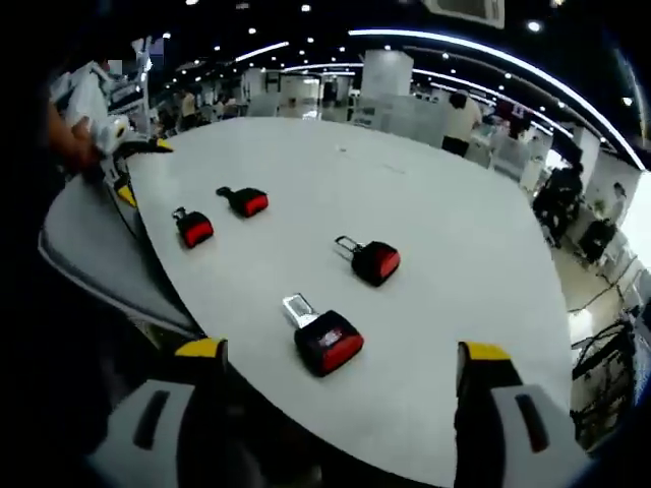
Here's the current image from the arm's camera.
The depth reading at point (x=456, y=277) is 28.1 centimeters.
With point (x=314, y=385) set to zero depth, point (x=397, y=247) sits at 15.6 centimeters.
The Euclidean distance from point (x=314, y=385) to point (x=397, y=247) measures 23.1 centimeters.
